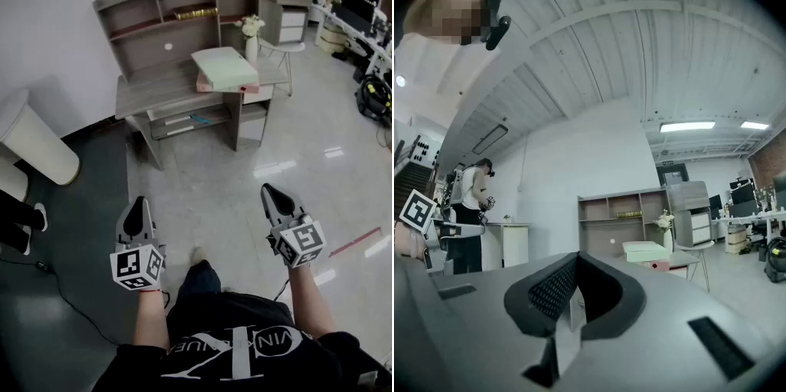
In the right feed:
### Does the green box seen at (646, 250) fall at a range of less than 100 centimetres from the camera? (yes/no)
yes

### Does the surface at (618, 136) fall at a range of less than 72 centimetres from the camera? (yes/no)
no

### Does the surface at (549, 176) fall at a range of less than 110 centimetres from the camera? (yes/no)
no

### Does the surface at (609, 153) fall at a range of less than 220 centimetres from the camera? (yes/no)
yes

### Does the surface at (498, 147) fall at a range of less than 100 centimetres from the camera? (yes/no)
no

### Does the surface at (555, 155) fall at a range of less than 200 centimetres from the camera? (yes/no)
yes

